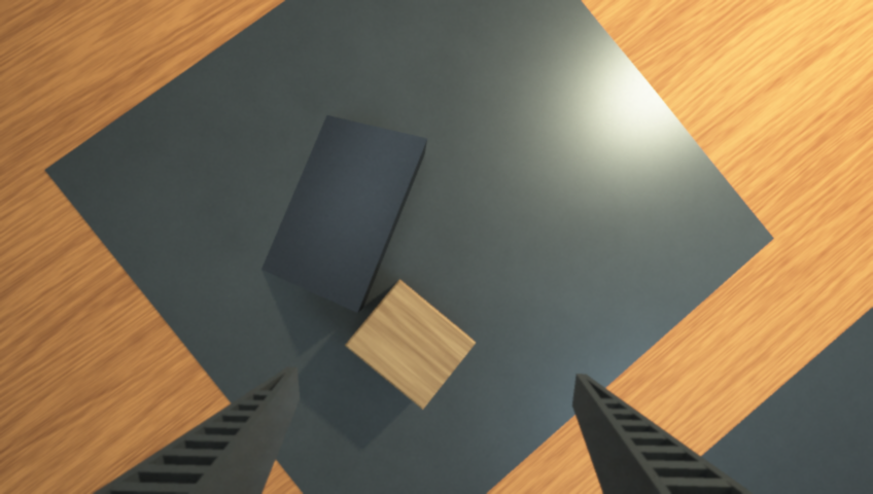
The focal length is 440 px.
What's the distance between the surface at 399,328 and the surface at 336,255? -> 0.066m
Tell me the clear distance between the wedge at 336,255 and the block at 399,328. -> 0.007m
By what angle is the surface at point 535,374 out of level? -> 0°
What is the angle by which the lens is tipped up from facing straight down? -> 6°
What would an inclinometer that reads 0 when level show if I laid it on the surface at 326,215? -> 26°
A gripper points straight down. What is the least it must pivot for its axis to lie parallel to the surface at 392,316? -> 90°
